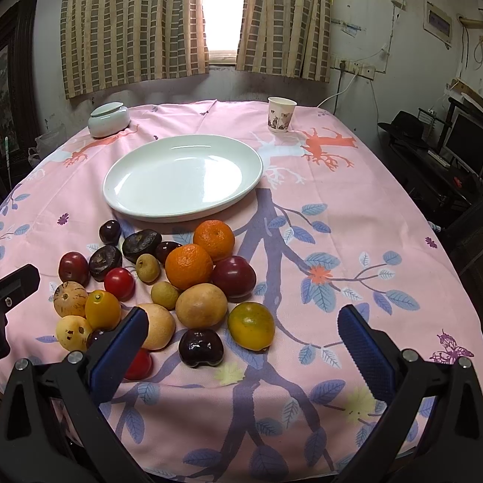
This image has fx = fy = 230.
If a pointer landed on the paper cup when it was meant for the dark fruit at (200, 346), which direction would correct it, right or left? -> left
If the dark fruit at (200, 346) and the paper cup are sorted by x with reverse=False, which ends up last, the paper cup or the dark fruit at (200, 346)? -> the paper cup
In a depth map from this camera where larger values mean farther, would the dark fruit at (200, 346) have a smaller value than the paper cup? -> yes
To bring the camera into contact with one of the dark fruit at (200, 346) or the paper cup, which needs less travel? -> the dark fruit
